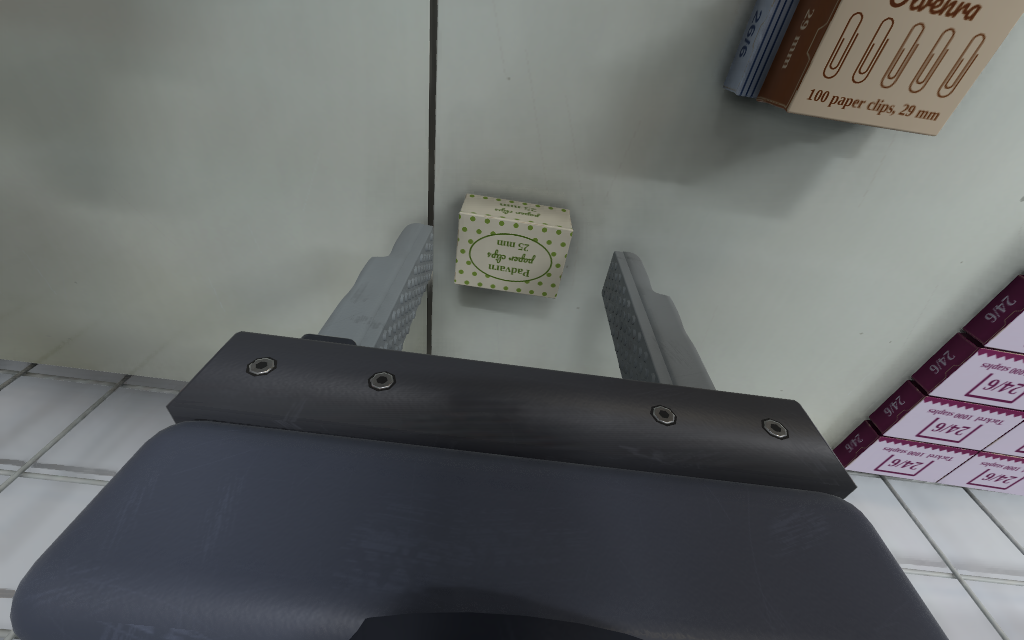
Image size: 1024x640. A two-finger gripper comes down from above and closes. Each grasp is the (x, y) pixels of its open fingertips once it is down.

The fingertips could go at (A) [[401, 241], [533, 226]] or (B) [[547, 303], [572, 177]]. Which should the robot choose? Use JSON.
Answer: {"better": "B", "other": "finger_hits_object"}

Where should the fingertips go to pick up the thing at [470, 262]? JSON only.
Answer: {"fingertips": [[473, 307], [535, 147]]}

